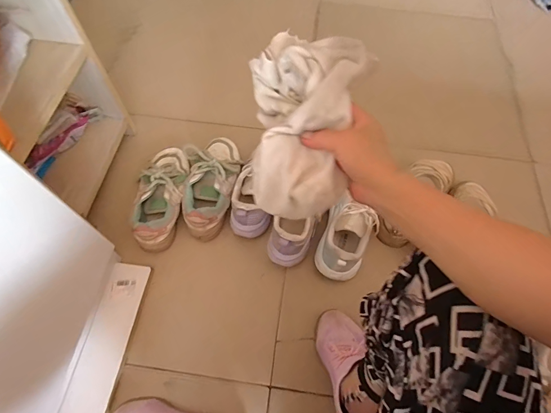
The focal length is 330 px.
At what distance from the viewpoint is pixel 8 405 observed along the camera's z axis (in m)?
0.467

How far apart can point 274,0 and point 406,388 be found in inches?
54.92

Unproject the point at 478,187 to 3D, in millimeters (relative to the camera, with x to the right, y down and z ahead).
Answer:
(480, -45, 788)

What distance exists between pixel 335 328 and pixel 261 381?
0.554 ft

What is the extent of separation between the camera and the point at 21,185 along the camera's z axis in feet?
1.750

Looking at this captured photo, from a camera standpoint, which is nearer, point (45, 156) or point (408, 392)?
point (408, 392)

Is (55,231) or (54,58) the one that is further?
(54,58)

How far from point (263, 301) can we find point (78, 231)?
0.375 meters

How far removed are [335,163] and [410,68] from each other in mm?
916

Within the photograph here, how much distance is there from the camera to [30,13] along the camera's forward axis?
0.598 m

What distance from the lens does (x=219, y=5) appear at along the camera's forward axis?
1.393 metres

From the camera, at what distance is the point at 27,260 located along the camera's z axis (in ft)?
1.737

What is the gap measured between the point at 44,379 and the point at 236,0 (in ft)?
4.806

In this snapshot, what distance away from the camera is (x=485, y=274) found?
26.9cm

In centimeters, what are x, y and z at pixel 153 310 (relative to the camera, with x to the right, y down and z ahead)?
(-24.7, 21.1, 67.9)

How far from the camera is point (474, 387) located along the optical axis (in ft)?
0.965

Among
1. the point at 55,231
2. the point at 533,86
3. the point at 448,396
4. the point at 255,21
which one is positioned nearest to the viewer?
the point at 448,396

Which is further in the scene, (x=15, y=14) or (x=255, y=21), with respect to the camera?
(x=255, y=21)

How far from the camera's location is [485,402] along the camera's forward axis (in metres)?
0.291

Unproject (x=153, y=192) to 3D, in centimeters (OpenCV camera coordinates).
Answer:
(-26.6, -3.1, 73.2)

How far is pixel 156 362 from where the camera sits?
2.085ft

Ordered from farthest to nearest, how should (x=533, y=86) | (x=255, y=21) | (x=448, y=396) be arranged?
(x=255, y=21), (x=533, y=86), (x=448, y=396)

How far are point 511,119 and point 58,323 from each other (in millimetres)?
1198
